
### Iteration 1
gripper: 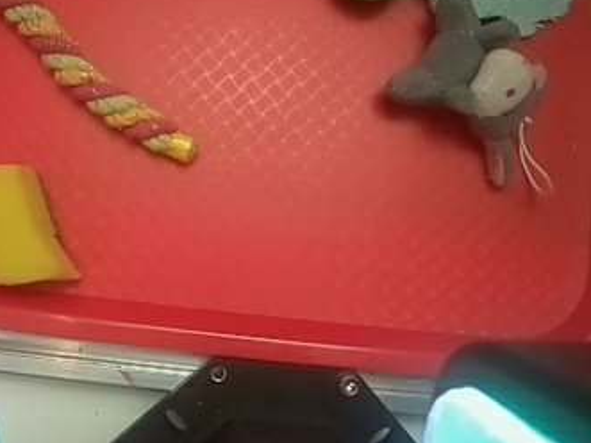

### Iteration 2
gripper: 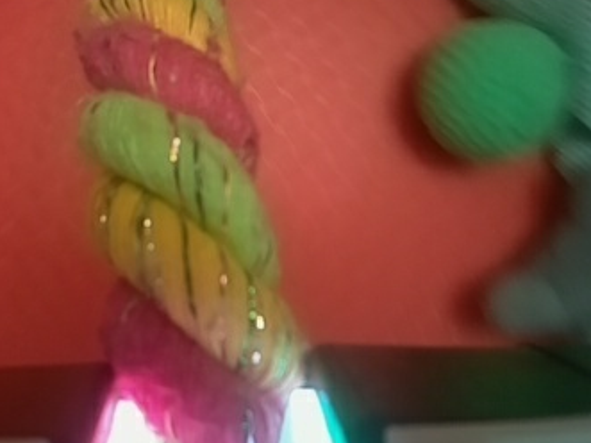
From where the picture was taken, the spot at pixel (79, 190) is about 175 mm away.
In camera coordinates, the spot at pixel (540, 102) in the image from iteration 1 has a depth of 308 mm.
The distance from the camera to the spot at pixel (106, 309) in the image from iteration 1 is 268 mm.
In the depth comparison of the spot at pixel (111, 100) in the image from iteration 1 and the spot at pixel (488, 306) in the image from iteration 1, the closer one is the spot at pixel (111, 100) in the image from iteration 1.
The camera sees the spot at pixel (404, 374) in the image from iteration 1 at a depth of 282 mm.
